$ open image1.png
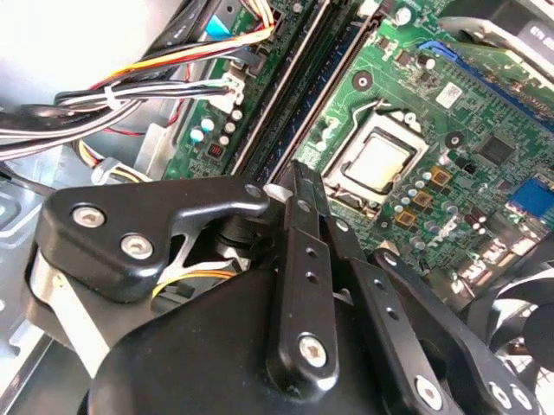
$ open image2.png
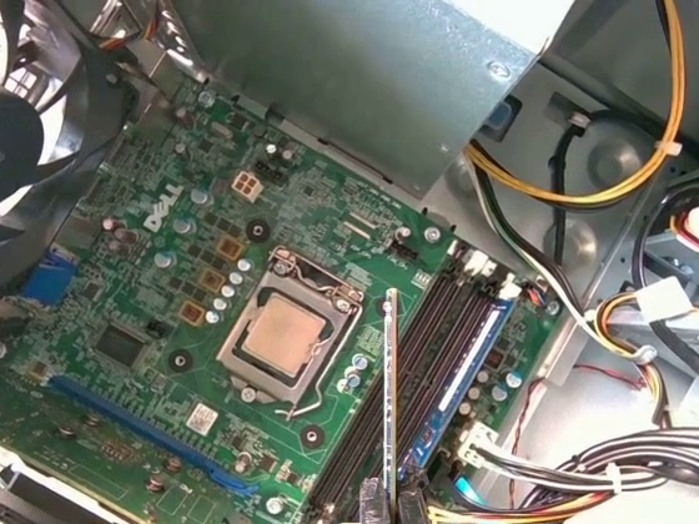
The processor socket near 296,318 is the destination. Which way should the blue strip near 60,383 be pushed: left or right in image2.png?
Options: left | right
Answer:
right
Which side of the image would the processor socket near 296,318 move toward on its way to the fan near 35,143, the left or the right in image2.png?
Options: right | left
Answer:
left
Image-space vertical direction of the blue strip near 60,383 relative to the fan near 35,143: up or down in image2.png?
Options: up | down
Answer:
down
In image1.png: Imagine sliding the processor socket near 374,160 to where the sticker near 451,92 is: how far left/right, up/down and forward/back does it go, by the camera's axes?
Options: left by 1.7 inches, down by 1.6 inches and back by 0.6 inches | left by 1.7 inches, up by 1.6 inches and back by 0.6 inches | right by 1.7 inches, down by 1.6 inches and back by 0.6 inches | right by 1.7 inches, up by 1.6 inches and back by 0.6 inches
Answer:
right by 1.7 inches, up by 1.6 inches and back by 0.6 inches
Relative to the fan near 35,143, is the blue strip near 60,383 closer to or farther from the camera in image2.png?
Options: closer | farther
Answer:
farther
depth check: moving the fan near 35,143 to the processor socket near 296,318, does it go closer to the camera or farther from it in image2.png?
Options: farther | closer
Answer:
farther
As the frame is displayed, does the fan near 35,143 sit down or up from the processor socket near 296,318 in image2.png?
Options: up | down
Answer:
up
